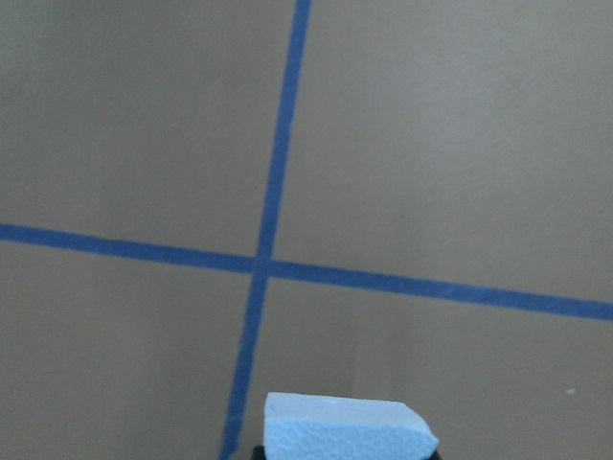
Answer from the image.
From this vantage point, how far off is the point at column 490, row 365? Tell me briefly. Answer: The point at column 490, row 365 lies at roughly 0.240 metres from the camera.
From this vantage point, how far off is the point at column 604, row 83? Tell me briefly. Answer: The point at column 604, row 83 lies at roughly 0.267 metres from the camera.
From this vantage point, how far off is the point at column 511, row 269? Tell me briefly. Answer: The point at column 511, row 269 lies at roughly 0.249 metres from the camera.
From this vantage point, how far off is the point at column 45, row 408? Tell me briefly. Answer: The point at column 45, row 408 lies at roughly 0.242 metres from the camera.
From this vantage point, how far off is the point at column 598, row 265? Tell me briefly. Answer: The point at column 598, row 265 lies at roughly 0.248 metres from the camera.
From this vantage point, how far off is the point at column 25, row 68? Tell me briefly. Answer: The point at column 25, row 68 lies at roughly 0.277 metres from the camera.
